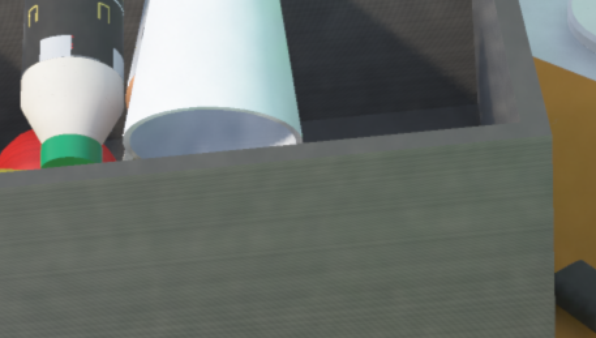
Let me know the depth of the plug near <595, 299>. Answer in a sentence.
=> In camera coordinates, the plug near <595, 299> has a depth of 64.8 cm.
Let me know the depth of the bottle near <73, 48>. Answer in a sentence.
=> In camera coordinates, the bottle near <73, 48> has a depth of 64.3 cm.
Let me know the depth of the spot at pixel <194, 304>. Answer in a sentence.
=> In camera coordinates, the spot at pixel <194, 304> has a depth of 56.4 cm.
Let me know the depth of the spot at pixel <115, 142>. Answer in a sentence.
=> In camera coordinates, the spot at pixel <115, 142> has a depth of 86.0 cm.
